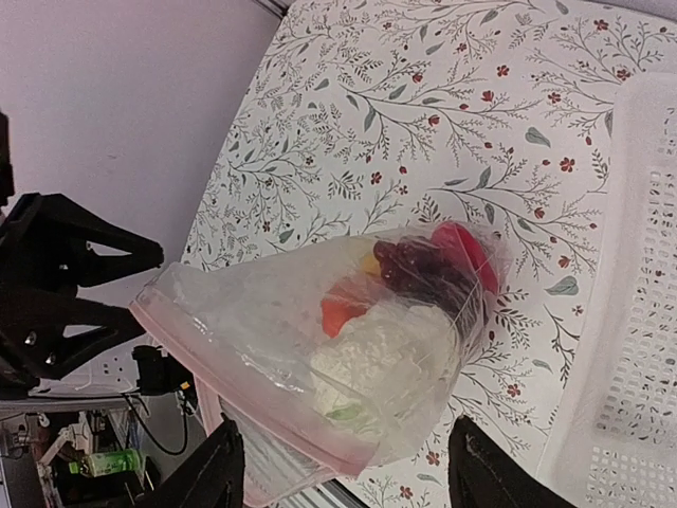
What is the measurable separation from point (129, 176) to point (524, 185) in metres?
0.68

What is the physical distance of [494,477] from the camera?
61mm

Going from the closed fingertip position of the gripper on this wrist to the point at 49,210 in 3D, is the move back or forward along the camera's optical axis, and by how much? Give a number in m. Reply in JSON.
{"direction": "forward", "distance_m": 0.065}

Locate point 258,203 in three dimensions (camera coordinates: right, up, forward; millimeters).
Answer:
(-137, 81, 595)

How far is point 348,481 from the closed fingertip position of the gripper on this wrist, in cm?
41.3

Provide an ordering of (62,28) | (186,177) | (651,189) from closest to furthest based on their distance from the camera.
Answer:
1. (651,189)
2. (62,28)
3. (186,177)

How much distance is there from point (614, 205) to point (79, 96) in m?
0.80

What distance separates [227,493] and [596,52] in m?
0.48

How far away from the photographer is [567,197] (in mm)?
312

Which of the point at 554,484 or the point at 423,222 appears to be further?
the point at 423,222

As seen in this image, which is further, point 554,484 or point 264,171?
point 264,171

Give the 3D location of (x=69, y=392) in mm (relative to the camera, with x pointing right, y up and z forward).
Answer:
(-655, -338, 656)

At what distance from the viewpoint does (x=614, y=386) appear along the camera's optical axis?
0.26m

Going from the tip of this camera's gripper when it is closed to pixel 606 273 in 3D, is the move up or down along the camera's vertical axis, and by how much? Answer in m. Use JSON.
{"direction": "up", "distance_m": 0.037}

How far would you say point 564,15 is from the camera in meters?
0.32

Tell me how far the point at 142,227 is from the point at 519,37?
0.75 meters

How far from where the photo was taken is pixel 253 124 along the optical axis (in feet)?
2.11

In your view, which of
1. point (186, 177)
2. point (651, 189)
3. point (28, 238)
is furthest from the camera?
point (186, 177)

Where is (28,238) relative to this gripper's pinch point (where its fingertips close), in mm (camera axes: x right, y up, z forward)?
(-172, 60, 52)

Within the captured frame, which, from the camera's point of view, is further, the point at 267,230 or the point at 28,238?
the point at 267,230

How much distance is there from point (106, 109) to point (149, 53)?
5.34 inches

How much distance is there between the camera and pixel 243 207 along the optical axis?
618mm

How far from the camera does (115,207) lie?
62.8 cm

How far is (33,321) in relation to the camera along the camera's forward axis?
0.12 meters

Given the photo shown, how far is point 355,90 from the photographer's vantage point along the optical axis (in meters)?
0.50

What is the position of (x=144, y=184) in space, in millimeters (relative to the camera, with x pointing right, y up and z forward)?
(-401, 138, 657)

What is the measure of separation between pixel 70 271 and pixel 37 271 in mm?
33
